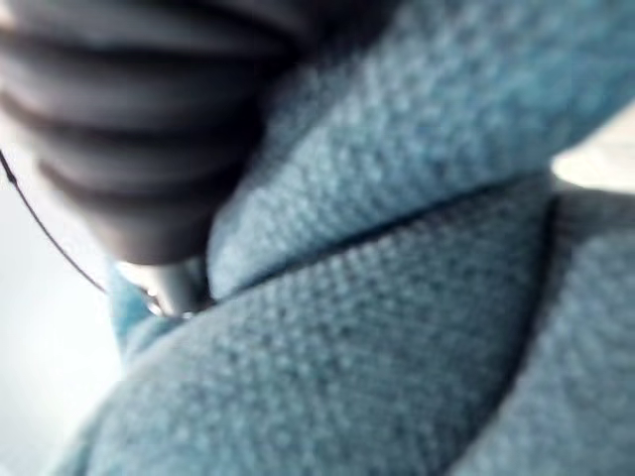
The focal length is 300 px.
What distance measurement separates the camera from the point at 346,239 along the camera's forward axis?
6.5 cm

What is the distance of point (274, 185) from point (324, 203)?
0.012 meters

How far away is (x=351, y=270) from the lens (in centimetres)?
6.0

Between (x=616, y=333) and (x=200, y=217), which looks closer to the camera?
(x=616, y=333)

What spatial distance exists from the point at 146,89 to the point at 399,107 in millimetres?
42

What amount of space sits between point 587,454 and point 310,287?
48 millimetres

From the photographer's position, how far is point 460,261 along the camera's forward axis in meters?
0.057

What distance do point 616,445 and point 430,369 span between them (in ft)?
0.086

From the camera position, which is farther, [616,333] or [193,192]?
[193,192]

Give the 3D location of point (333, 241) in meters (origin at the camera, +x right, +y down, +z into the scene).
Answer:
(0.005, -0.002, 0.066)

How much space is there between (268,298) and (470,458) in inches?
1.90

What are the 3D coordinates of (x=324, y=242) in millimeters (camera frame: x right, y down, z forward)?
(3, -1, 67)

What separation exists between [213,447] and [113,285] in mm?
74

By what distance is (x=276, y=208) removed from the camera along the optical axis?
6.7cm

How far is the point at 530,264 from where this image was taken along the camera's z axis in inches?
2.29

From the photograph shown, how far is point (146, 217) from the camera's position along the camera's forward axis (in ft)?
0.227

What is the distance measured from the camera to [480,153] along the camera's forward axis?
0.161 feet

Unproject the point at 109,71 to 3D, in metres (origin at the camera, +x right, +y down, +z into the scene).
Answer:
(-0.034, -0.030, 0.050)

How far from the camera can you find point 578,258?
5.1 centimetres

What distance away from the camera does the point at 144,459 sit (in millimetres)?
51
